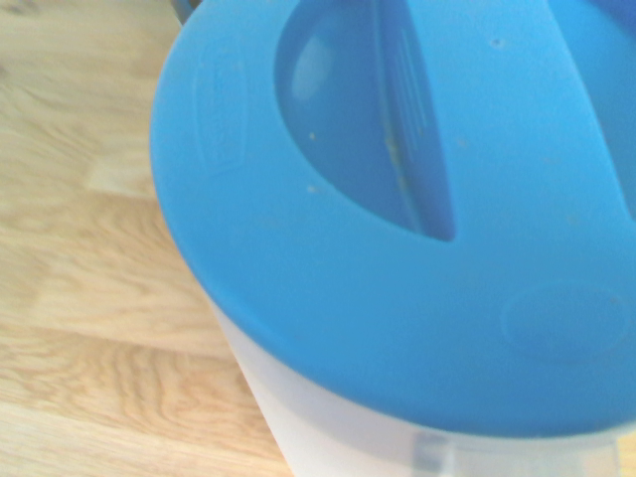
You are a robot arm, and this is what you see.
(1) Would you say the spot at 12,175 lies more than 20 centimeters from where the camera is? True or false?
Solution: true
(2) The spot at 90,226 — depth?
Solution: 40.1 centimeters
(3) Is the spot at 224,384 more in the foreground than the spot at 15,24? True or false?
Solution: true
